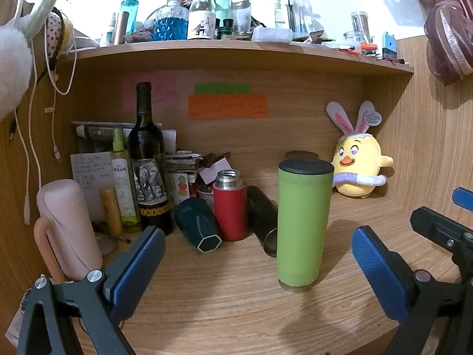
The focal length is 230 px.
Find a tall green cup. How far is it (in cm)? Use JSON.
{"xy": [305, 180], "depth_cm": 23.3}
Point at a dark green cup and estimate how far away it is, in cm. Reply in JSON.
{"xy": [195, 217], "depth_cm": 38.0}
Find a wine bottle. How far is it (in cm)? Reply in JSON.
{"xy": [145, 139], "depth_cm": 36.4}
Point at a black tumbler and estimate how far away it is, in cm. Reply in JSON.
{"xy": [262, 209], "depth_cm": 42.6}
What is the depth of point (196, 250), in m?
0.380
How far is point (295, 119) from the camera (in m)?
0.625
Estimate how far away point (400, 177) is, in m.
0.531
